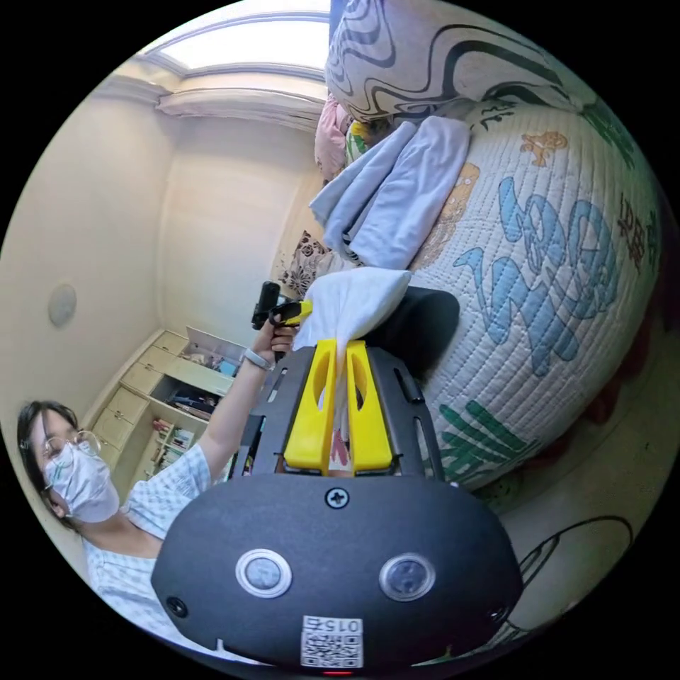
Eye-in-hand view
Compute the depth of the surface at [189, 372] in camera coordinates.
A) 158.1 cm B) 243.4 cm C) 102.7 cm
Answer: B)
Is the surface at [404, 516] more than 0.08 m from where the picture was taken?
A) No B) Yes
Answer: A)
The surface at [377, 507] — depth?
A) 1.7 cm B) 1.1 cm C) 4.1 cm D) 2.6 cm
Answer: C)
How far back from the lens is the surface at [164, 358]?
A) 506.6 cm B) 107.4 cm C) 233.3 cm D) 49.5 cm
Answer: C)
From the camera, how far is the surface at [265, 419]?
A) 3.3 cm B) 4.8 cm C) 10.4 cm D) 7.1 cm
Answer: D)
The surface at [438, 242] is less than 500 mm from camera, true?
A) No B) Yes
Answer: B)
